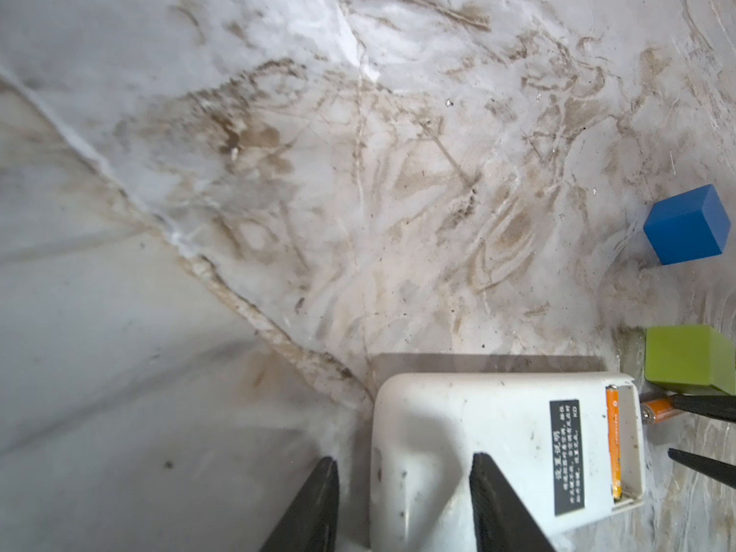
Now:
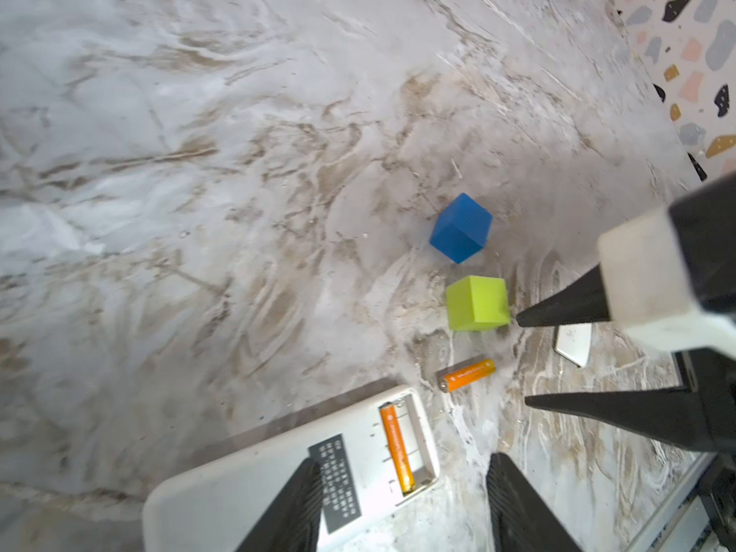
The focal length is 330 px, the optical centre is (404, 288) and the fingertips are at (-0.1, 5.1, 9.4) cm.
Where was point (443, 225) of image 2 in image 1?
[666, 216]
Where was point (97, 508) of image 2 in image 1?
[322, 375]
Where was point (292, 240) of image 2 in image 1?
[535, 161]
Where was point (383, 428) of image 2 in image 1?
[607, 413]
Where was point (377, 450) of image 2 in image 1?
[603, 436]
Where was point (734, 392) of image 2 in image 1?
out of view
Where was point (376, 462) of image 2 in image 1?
[602, 450]
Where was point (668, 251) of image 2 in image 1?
out of view
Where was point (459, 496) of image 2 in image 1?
[633, 526]
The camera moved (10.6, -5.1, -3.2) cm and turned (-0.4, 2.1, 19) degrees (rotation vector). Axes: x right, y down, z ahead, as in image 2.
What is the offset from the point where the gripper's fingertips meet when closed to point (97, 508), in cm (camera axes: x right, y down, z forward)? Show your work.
Match in image 1: (322, 375)
Lens distortion: small
Without the rotation = (322, 375) rotated by (0.4, -2.1, -19) degrees = (342, 397)
Disparity in x = 342 - 97 = 245 px
Pixels from centre = 342 - 404 = -62 px
Depth = (focal length * move right - pixels from centre * move ahead) / disparity = (330 * 10.6 - (-62) * (-3.2)) / 245 = (3498 - 198.4) / 245 = 3299.6 / 245 = 13.5 cm
Right of the camera: about -12.6 cm
Down from the camera: about 8.4 cm
From the fingertips = (right, down, depth) - fingertips = (-12.6, 8.4, 13.5) - (-0.1, 5.1, 9.4) = (-12.5, 3.3, 4.1) cm
Between the fingers? no
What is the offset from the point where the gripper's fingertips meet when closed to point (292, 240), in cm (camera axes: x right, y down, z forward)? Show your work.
Match in image 1: (535, 161)
Lens distortion: small
Without the rotation = (535, 161) rotated by (0.4, -2.1, -19) degrees = (474, 126)
Disparity in x = 474 - 292 = 182 px
Pixels from centre = 474 - 404 = 70 px
Depth = (focal length * move right - pixels from centre * move ahead) / disparity = (330 * 10.6 - 70 * (-3.2)) / 182 = (3498 - (-224)) / 182 = 3722 / 182 = 20.5 cm
Right of the camera: about -6.9 cm
Down from the camera: about -2.8 cm
From the fingertips = (right, down, depth) - fingertips = (-6.9, -2.8, 20.5) - (-0.1, 5.1, 9.4) = (-6.8, -7.9, 11.1) cm
Between the fingers? no
